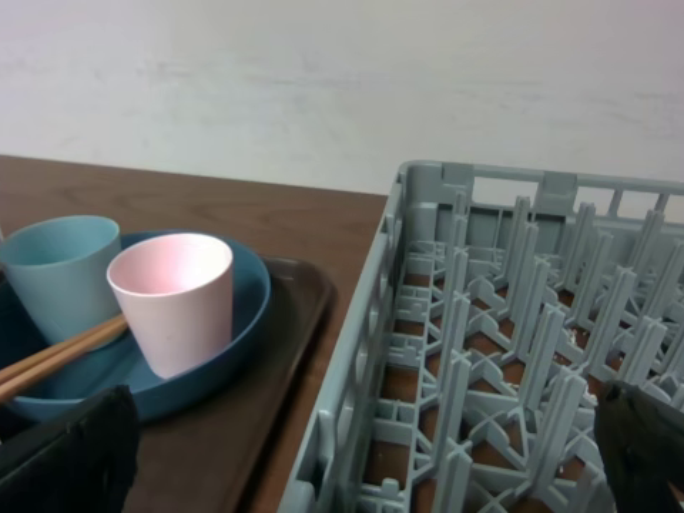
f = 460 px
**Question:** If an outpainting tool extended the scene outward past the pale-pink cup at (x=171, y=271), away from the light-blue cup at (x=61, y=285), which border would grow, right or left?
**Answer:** Right.

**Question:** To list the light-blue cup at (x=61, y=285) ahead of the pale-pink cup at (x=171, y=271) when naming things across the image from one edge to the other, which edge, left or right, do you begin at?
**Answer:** Left.

